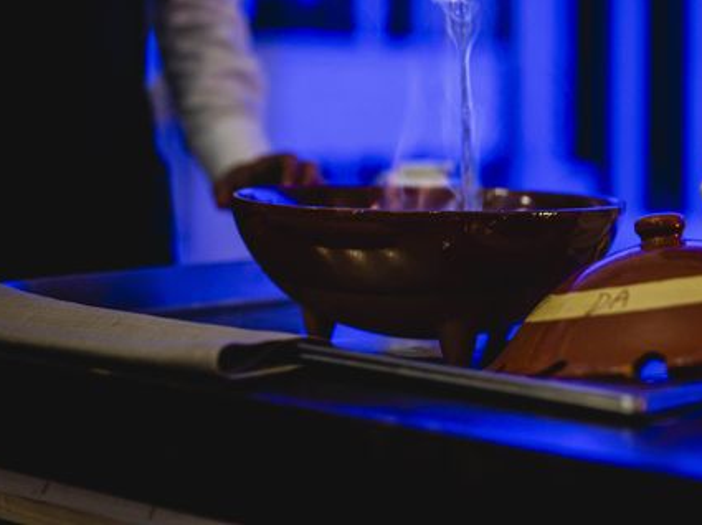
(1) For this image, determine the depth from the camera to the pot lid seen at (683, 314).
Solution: I'd estimate 1335 millimeters.
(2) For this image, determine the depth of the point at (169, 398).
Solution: I'd estimate 1352 millimeters.
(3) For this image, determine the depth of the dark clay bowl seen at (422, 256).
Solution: I'd estimate 1479 millimeters.
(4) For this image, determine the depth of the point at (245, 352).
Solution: I'd estimate 1361 millimeters.
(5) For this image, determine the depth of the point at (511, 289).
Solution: I'd estimate 1510 millimeters.
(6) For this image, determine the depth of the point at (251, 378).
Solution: I'd estimate 1353 millimeters.
